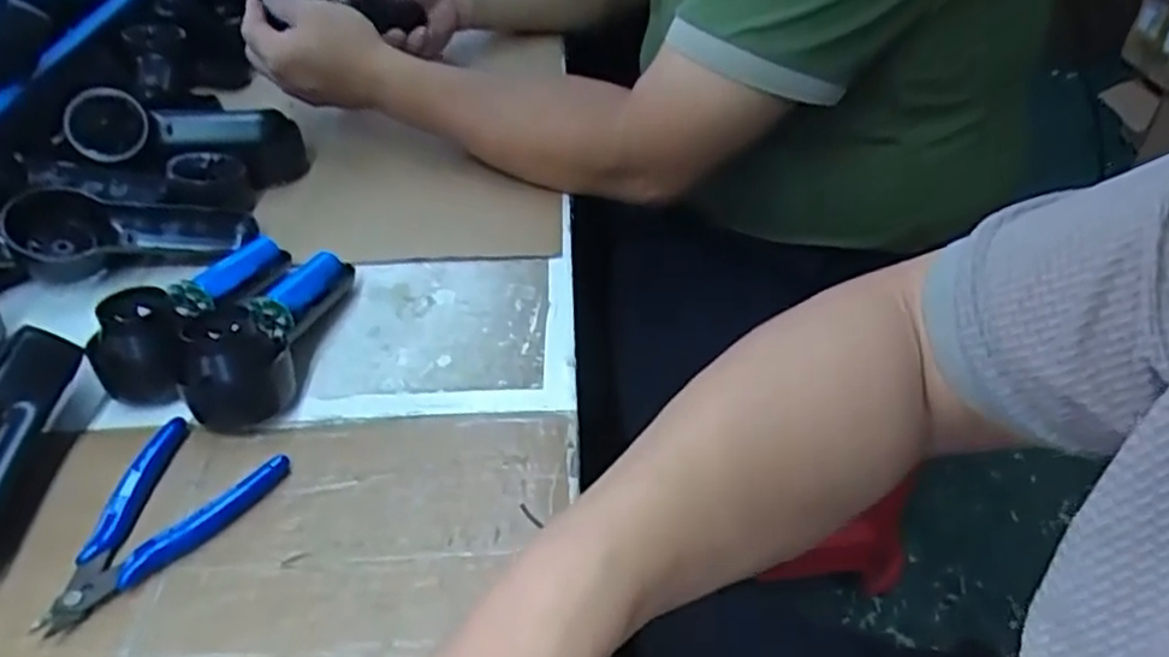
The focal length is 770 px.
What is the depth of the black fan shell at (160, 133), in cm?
61.7
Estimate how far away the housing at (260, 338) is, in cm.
47.0
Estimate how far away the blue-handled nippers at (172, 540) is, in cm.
38.4
